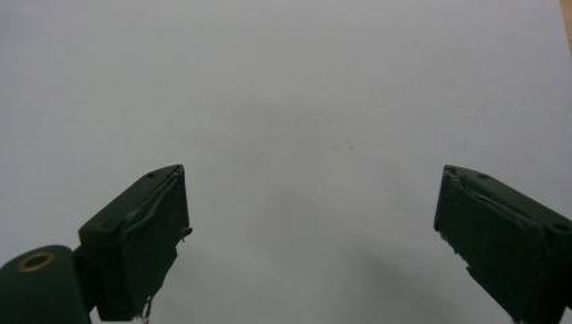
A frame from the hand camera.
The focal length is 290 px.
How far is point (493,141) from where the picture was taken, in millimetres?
157 millimetres, roughly.

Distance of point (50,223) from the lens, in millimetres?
Roughly 141 millimetres.

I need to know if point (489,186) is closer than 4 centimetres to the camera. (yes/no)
No

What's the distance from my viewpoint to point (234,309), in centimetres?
Roughly 12.2 centimetres from the viewpoint.

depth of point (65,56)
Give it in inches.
It's 7.9 inches away.

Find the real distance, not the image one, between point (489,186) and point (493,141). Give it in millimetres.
~101 millimetres

